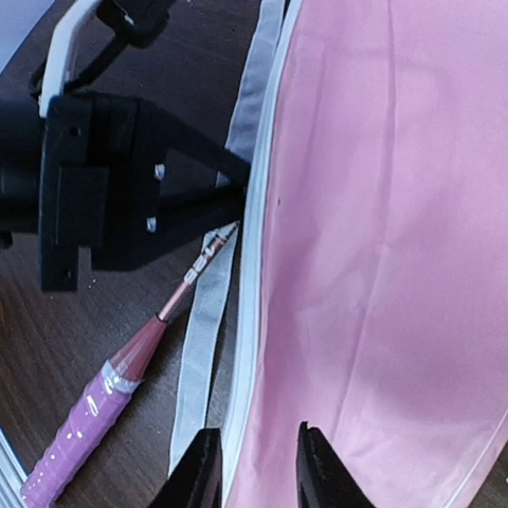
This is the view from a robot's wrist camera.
Operator: Splitting the photo into two halves along a vertical line through the gripper, is the pink racket handle found in the right or left part?
Robot: Left.
Operator: To turn away from the pink racket handle, should the wrist camera pan left or right?
Robot: Right.
